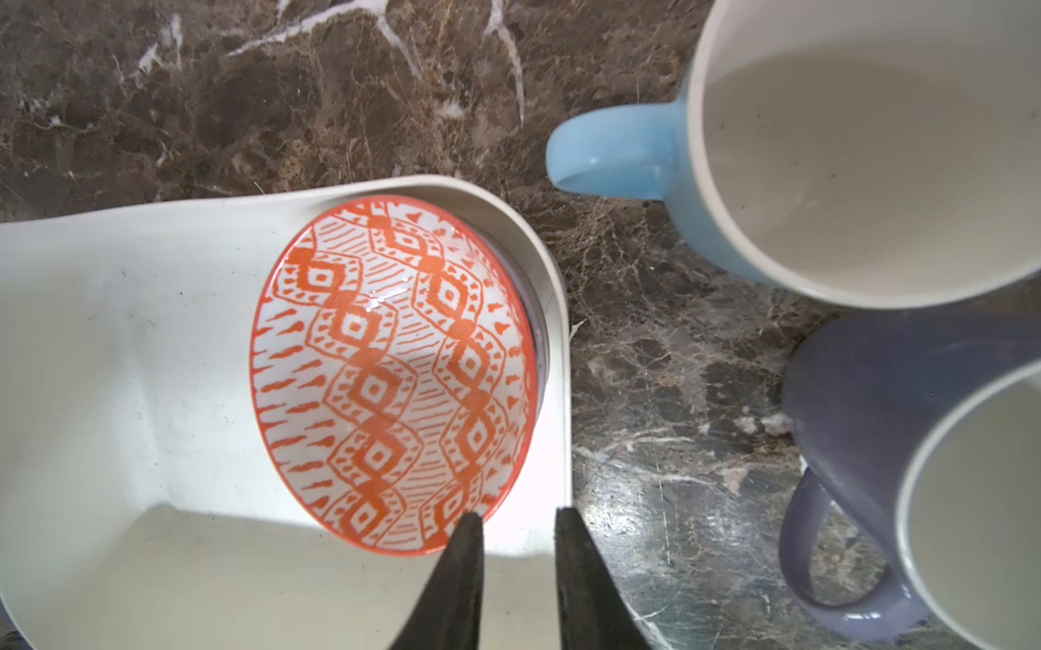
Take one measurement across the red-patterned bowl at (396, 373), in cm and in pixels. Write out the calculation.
Actual size ≈ 11.5 cm
Opposite edges: (389, 553), (400, 196)
Size in pixels = sqrt((400 - 389)^2 + (553 - 196)^2) = 357 px
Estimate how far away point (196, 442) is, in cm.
27.2
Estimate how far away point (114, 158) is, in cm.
24.7
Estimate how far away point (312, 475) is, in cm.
14.2
